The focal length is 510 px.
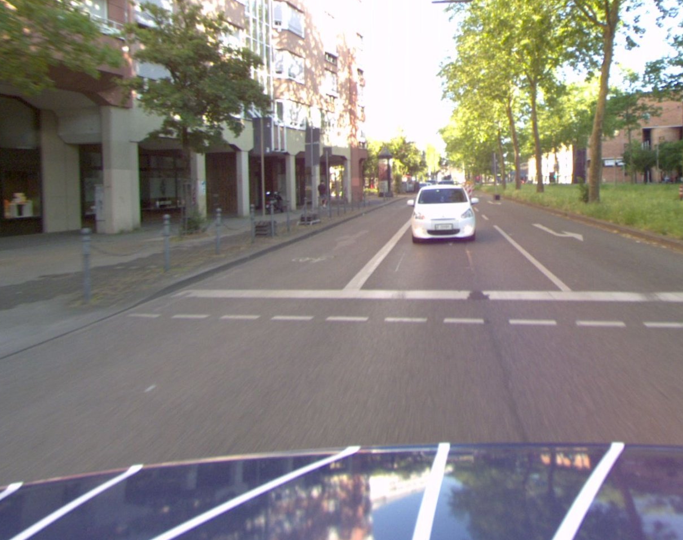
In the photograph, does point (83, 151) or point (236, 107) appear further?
point (83, 151)

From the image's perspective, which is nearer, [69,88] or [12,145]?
[69,88]

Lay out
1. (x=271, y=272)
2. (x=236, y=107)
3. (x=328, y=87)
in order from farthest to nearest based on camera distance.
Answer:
(x=328, y=87) → (x=236, y=107) → (x=271, y=272)

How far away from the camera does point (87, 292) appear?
9.54 meters

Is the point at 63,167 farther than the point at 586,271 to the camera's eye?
Yes

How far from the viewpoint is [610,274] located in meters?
7.96

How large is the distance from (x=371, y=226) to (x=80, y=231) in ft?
33.5

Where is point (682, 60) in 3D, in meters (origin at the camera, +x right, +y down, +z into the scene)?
(24.19, -14.58, 30.76)

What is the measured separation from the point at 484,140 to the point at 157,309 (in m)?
56.2

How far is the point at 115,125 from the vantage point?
1796cm

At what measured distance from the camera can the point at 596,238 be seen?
12.4 metres

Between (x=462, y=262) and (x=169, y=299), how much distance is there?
5153mm

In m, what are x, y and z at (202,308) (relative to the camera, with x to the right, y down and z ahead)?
(-1.91, 0.50, 8.23)

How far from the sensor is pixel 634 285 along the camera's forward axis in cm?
705

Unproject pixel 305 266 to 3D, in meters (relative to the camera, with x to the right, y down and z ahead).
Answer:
(-0.64, -0.11, 11.44)

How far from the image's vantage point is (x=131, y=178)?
19010 millimetres

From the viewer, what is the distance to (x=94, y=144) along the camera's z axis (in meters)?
19.1

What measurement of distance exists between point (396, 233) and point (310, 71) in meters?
17.0

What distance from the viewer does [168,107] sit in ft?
47.1

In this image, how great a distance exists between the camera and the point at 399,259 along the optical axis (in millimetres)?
11366

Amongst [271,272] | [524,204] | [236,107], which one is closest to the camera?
[271,272]

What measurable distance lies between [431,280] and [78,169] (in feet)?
52.9

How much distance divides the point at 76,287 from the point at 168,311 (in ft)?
8.92
